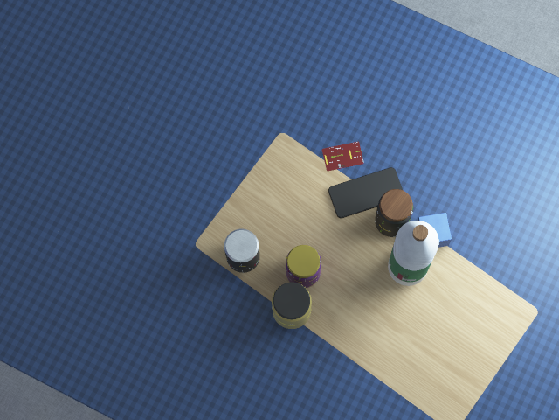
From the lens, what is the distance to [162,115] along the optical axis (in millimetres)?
3007

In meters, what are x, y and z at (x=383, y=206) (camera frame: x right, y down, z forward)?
(0.221, -0.006, 2.799)

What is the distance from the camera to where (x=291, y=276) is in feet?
9.252

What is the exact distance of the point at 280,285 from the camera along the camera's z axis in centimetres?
280.5

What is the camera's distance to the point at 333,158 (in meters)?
2.974

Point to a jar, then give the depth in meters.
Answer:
(393, 212), 2.796 meters

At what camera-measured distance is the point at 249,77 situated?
302.9 centimetres

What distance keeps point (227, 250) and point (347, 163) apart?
0.363 meters

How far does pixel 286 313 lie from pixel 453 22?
154.0 cm

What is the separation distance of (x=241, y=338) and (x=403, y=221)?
1.425 ft

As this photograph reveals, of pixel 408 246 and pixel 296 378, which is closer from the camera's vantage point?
pixel 408 246

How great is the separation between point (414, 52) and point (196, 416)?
0.964 meters

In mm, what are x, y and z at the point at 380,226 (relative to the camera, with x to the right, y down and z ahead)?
(220, 35, 2881)

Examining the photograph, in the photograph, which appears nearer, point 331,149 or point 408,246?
point 408,246

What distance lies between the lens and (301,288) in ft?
9.128

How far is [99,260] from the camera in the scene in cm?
292.2

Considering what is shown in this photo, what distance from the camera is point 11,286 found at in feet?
9.544
